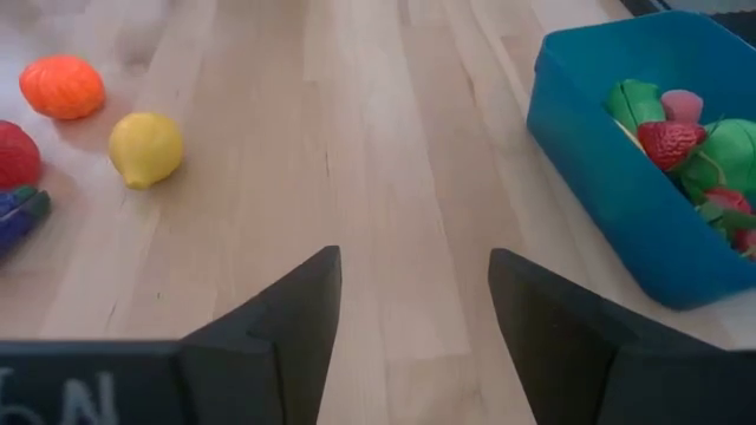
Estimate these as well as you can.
The separation between the fingertips and the yellow lemon at x=145, y=149 measures 22.0 cm.
With respect to the fingers, the strawberry at x=667, y=137 is located on the right.
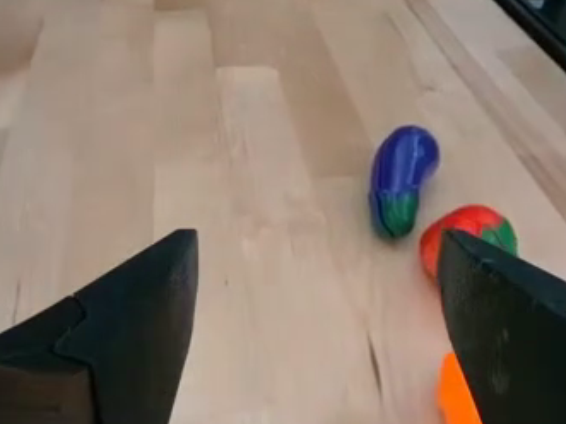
The separation between the fingertips and the eggplant at x=406, y=158 measures 21.6 cm.
